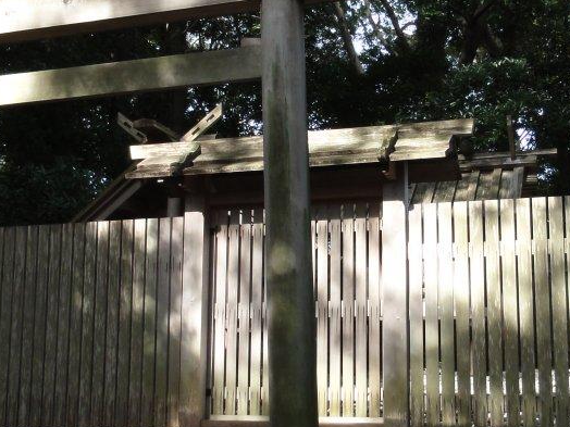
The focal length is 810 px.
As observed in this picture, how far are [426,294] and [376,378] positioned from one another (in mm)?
778

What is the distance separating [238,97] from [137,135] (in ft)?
19.0

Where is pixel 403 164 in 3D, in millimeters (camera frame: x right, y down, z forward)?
(966, -398, 6550)

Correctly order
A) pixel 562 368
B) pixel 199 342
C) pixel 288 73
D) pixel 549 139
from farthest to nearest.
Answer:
1. pixel 549 139
2. pixel 199 342
3. pixel 562 368
4. pixel 288 73

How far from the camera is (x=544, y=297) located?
5.78m

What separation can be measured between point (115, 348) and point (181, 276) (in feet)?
2.79

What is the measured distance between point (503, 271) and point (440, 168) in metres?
1.43

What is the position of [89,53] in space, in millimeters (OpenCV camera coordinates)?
(-2835, -2327, 11909)

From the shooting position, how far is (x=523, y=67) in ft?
46.0

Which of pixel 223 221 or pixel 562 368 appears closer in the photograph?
pixel 562 368

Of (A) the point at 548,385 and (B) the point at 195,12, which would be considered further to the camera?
(A) the point at 548,385

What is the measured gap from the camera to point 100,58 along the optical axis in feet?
40.3

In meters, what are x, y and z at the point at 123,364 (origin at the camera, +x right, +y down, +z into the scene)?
(-1.39, 1.31, 7.00)

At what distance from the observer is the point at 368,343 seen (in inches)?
251

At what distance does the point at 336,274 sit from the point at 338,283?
0.24 feet

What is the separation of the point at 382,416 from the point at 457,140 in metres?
2.41

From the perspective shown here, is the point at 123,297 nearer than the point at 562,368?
No

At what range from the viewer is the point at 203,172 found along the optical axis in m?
6.99

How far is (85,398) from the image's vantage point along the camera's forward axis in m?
7.09

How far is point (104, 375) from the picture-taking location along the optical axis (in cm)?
706

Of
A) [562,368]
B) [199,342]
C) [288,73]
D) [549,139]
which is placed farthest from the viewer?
[549,139]

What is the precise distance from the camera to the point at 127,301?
7.11 m

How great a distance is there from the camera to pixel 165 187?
764 centimetres
